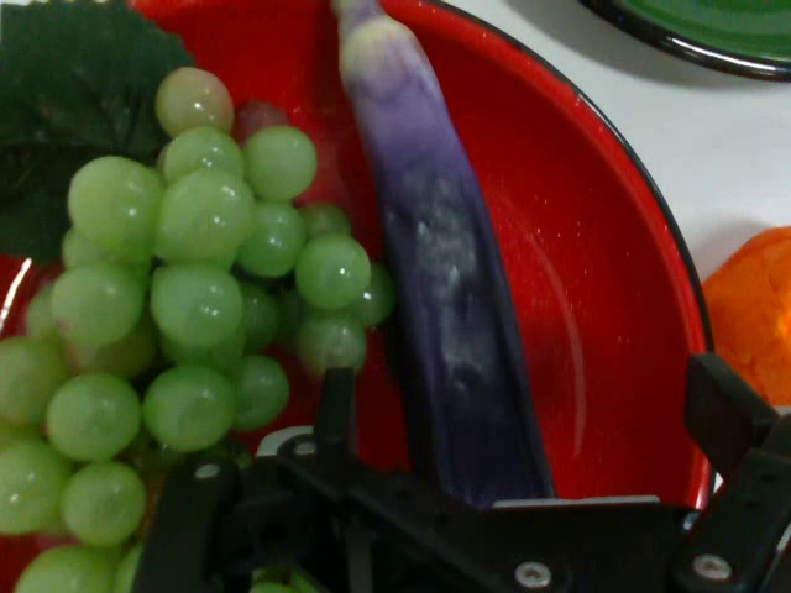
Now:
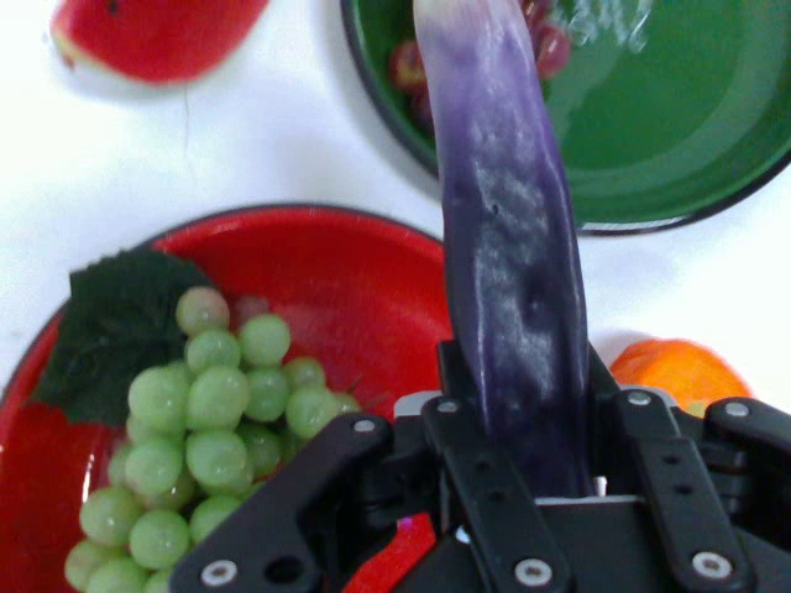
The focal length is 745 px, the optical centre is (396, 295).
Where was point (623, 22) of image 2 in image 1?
out of view
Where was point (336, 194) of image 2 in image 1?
out of view
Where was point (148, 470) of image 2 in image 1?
[88, 305]
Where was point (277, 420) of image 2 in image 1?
[281, 279]
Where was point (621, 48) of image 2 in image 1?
out of view
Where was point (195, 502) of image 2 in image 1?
[155, 371]
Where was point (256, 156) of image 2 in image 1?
out of view
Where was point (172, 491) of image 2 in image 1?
[122, 344]
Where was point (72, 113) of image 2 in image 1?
out of view
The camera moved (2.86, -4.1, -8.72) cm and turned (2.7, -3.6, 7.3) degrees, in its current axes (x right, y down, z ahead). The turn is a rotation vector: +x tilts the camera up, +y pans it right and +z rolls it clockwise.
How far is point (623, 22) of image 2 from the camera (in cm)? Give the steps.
In image 1: out of view, so can't triangulate
Depth by eye ≈ 34.0 cm
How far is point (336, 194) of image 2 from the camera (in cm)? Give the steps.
In image 1: out of view, so can't triangulate
Depth by eye ≈ 33.6 cm
